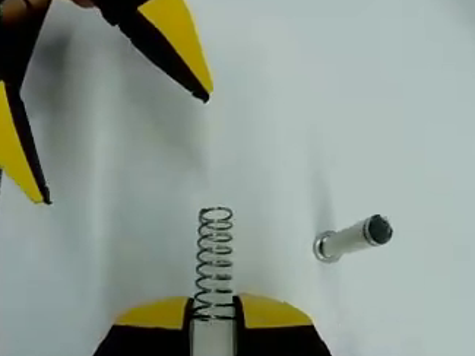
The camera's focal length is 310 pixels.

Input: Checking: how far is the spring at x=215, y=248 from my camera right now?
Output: The spring at x=215, y=248 has a depth from the camera of 0.157m.
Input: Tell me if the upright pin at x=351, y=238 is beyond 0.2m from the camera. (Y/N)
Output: N.
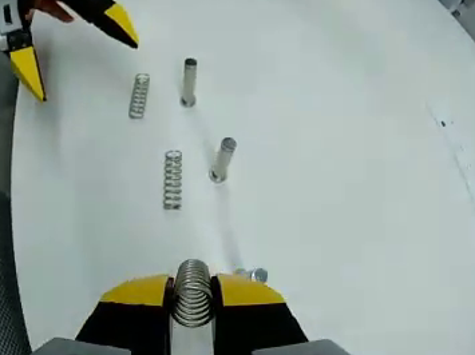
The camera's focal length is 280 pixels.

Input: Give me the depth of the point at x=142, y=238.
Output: The point at x=142, y=238 has a depth from the camera of 0.225m.
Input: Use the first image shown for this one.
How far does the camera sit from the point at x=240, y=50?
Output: The depth of the point at x=240, y=50 is 0.202m.
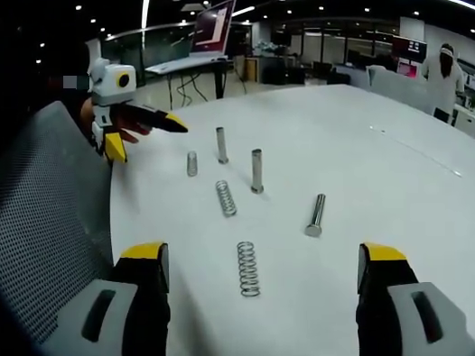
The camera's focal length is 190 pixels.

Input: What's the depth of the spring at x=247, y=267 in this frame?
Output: Seen from the camera, the spring at x=247, y=267 lies at a depth of 0.164m.
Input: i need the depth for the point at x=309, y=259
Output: In camera coordinates, the point at x=309, y=259 has a depth of 0.163m.
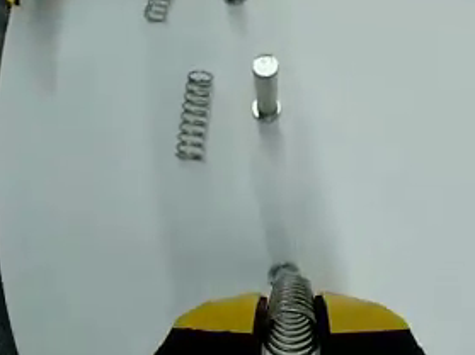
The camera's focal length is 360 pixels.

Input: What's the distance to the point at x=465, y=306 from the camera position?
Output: Seen from the camera, the point at x=465, y=306 lies at a depth of 0.177m.
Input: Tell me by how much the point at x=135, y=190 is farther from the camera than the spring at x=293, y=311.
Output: The camera's distance to the point at x=135, y=190 is greater than its distance to the spring at x=293, y=311 by 0.096m.
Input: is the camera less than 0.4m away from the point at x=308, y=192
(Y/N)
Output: Y.
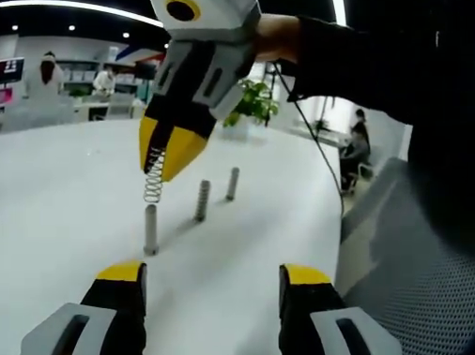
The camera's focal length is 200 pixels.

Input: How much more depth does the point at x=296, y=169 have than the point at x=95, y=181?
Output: Measured from the camera, the point at x=296, y=169 sits behind the point at x=95, y=181 by 0.352m.
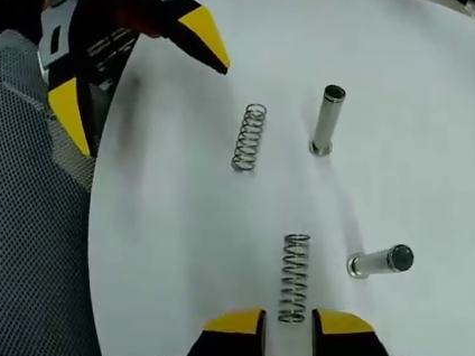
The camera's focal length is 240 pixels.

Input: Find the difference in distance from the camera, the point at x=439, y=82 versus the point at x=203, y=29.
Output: The camera's distance to the point at x=439, y=82 is greater than its distance to the point at x=203, y=29 by 0.060m.
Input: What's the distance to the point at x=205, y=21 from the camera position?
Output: From the viewpoint of this photo, the point at x=205, y=21 is 0.120m away.
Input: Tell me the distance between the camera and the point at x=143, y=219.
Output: Along the camera's viewing axis, the point at x=143, y=219 is 0.163m out.
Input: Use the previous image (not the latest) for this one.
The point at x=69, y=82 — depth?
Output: The scene depth at the point at x=69, y=82 is 2.567m.
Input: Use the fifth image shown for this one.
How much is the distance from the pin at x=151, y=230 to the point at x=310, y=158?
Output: The distance of the pin at x=151, y=230 from the point at x=310, y=158 is about 0.888m.
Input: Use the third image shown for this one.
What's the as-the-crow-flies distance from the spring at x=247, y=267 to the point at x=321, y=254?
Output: As the crow flies, the spring at x=247, y=267 to the point at x=321, y=254 is 0.072m.
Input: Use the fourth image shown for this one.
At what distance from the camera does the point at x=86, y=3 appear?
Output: The point at x=86, y=3 is at a depth of 0.240m.
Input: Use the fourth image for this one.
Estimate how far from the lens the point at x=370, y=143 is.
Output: The z-distance from the camera to the point at x=370, y=143 is 0.201m.
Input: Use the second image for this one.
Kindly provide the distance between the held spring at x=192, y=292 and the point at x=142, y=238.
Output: The Euclidean distance from the held spring at x=192, y=292 to the point at x=142, y=238 measures 0.128m.
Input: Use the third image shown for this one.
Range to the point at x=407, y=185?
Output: The point at x=407, y=185 appears at a camera distance of 0.221m.
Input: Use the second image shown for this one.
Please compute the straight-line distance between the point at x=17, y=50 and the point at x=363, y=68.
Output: Taking depth into account, the point at x=17, y=50 and the point at x=363, y=68 are 0.435m apart.
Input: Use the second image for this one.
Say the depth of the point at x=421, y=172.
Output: Measured from the camera, the point at x=421, y=172 is 0.323m away.
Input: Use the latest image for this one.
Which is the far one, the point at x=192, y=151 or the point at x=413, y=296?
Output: When the point at x=192, y=151 and the point at x=413, y=296 are compared by camera distance, the farther is the point at x=192, y=151.
